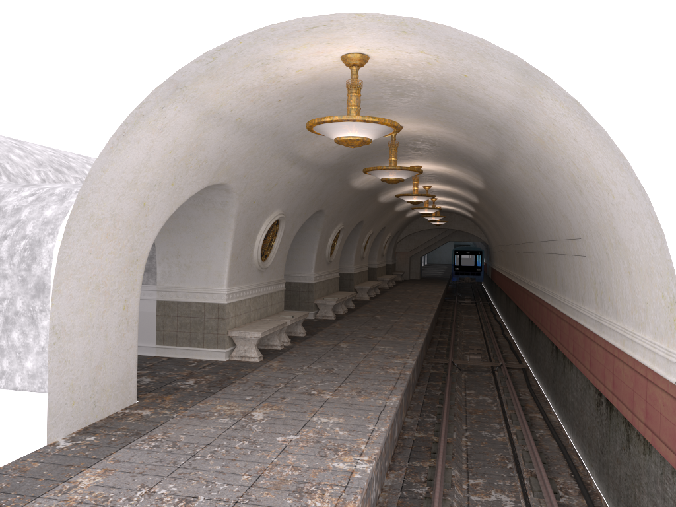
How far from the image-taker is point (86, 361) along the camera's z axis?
625 centimetres

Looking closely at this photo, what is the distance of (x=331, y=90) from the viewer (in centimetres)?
735

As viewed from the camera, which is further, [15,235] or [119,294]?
[15,235]

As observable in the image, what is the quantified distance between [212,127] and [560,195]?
4.51m

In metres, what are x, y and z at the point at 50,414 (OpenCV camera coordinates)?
(-2.81, 1.57, 5.73)

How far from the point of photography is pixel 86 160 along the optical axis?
12.6 metres

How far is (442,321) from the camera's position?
2387cm

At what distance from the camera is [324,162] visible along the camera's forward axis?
36.4ft

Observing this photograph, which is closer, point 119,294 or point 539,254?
point 119,294

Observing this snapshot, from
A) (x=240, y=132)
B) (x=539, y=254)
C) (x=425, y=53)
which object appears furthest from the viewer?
(x=539, y=254)

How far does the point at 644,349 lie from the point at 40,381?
708 centimetres

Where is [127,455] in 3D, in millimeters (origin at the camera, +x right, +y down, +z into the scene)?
(-1960, 1886, 5458)

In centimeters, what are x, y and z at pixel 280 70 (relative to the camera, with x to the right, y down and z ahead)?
(-62, -197, 631)

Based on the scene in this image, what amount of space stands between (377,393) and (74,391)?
3.83 metres

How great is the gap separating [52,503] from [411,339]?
9.05 meters

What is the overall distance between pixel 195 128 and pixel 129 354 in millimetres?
2828

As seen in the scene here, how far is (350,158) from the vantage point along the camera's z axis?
11.9 m

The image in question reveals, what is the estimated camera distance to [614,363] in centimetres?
657

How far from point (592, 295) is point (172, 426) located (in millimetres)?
5428

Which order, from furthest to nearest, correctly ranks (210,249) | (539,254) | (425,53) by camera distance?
1. (539,254)
2. (210,249)
3. (425,53)

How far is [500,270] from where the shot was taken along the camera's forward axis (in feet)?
85.0

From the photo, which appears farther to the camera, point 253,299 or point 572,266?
point 253,299

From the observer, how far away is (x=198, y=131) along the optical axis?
22.0 ft
